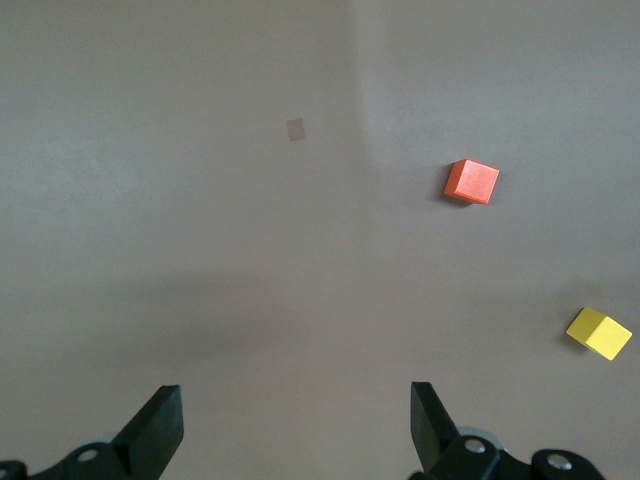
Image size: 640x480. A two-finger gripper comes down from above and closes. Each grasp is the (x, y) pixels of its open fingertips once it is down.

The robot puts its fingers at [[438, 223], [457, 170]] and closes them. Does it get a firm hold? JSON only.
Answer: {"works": false, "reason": "finger_hits_object"}

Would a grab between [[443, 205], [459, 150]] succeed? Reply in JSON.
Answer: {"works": true}

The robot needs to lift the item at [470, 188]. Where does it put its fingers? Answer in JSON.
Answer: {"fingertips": [[455, 209], [474, 154]]}

